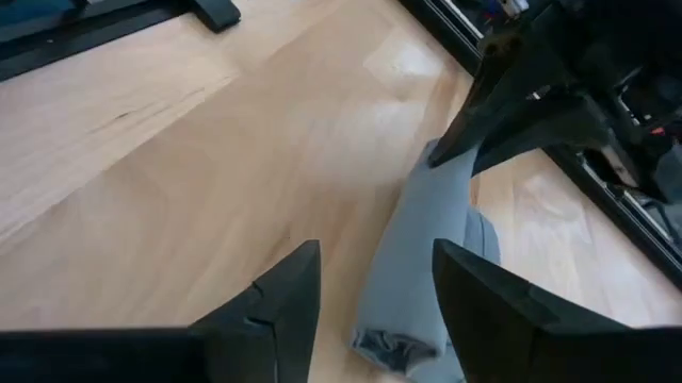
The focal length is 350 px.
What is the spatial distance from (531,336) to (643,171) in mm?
181

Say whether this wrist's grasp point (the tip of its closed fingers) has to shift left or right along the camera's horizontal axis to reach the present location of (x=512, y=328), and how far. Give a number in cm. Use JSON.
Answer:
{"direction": "right", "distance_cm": 2.2}

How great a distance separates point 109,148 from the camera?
13.3cm

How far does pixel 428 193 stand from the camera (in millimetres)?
171

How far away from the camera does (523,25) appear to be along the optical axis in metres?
0.16

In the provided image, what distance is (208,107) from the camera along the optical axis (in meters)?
0.17

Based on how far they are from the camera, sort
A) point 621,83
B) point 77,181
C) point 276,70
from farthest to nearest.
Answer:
point 276,70
point 621,83
point 77,181

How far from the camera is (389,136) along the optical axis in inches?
10.14

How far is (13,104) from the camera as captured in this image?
121 millimetres

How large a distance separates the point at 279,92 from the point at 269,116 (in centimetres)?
2.4

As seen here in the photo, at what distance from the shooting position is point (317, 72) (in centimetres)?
24.3

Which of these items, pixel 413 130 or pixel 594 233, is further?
pixel 594 233

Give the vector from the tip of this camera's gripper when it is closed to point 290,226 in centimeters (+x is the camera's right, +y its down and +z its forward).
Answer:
(-3.5, -0.3, 5.6)

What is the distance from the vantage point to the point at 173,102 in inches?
6.31

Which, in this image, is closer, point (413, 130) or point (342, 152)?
point (342, 152)

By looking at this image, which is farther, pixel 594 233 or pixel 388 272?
pixel 594 233

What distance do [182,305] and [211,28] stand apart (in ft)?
0.52

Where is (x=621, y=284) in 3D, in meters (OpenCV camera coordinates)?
(0.327, 0.107, 0.401)

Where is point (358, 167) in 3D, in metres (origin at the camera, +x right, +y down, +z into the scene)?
(0.010, -0.016, 0.218)

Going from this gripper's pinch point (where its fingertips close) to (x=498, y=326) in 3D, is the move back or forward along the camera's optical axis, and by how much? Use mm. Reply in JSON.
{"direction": "back", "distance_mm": 39}

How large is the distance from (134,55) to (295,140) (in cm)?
8.7

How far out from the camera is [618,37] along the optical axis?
0.16 metres

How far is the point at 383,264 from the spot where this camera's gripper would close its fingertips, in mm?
39

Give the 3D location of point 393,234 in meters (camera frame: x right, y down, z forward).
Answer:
(0.023, 0.019, 0.156)

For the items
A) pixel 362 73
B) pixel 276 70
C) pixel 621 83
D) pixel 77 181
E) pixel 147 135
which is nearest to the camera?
pixel 77 181

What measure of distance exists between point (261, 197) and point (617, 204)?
0.54 metres

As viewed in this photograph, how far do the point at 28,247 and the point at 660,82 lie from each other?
0.27 meters
